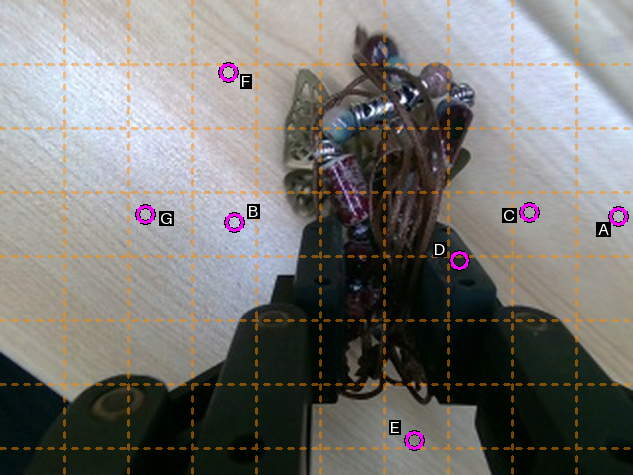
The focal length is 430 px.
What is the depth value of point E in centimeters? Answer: Roughly 13.5 cm from the viewpoint.
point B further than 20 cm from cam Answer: No.
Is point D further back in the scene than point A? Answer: No.
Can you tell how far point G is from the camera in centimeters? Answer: I'd estimate 12.6 cm.
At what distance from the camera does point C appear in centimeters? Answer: The depth is 11.8 cm.
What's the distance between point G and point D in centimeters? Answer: Estimated: 8.9 cm.
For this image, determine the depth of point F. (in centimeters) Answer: I'd estimate 11.6 cm.
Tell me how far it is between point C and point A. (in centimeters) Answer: Somewhere around 2.5 cm.
